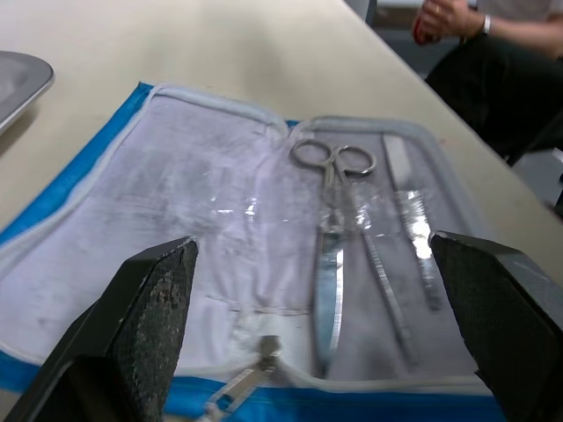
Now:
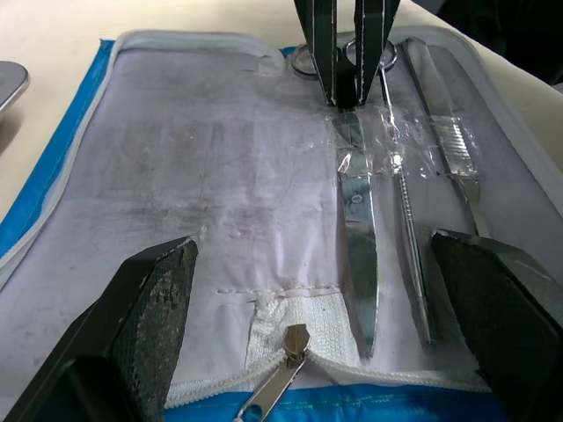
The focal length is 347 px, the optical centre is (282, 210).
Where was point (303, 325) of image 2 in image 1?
[276, 336]
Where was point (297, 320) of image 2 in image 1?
[271, 332]
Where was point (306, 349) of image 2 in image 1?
[277, 356]
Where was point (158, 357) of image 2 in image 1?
on the gripper
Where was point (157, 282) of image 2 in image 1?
on the gripper
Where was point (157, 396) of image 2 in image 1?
on the gripper
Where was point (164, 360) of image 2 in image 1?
on the gripper
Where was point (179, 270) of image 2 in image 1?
on the gripper
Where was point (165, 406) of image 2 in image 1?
on the gripper
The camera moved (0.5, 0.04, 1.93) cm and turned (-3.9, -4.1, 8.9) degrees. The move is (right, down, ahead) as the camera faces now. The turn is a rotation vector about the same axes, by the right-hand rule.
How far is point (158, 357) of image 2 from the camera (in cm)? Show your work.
Same point in image 1: it moves with the camera, so can't triangulate
Estimated depth ≈ 6.9 cm
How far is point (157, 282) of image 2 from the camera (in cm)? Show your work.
Same point in image 1: it moves with the camera, so can't triangulate
Estimated depth ≈ 7.1 cm
